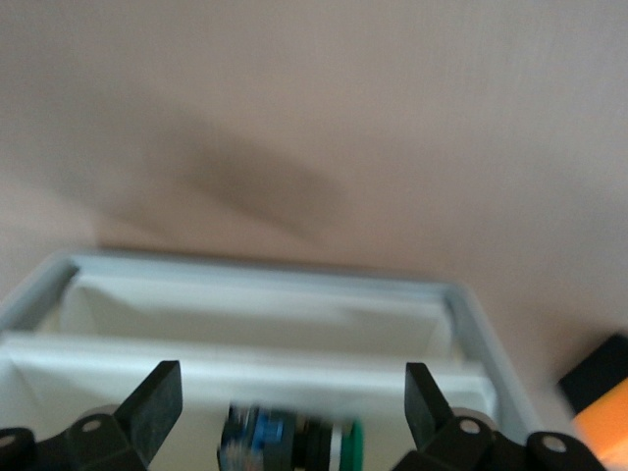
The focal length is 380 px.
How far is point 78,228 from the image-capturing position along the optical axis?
0.854 ft

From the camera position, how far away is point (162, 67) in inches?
7.94

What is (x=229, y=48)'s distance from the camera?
19.6 centimetres

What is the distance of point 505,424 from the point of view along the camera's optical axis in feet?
0.602

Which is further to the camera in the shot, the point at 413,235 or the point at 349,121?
the point at 413,235

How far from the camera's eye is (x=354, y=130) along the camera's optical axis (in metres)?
0.216

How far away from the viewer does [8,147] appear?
0.756 feet

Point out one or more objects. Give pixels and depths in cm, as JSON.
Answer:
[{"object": "green-capped button", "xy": [293, 442], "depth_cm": 19.7}]

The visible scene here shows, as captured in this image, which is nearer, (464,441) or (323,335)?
(464,441)

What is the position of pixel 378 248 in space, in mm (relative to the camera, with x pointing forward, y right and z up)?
(259, 42, -6)

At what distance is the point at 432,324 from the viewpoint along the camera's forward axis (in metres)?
0.261

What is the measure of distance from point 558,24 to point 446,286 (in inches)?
6.25

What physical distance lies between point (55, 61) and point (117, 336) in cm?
17.9

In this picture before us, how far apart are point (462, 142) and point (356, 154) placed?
0.199 ft

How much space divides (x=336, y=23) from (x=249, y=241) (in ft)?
0.467

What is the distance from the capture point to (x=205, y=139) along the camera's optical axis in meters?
0.223

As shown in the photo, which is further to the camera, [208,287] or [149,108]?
[208,287]

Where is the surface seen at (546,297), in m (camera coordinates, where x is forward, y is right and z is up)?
(0.277, 0.168, -0.043)
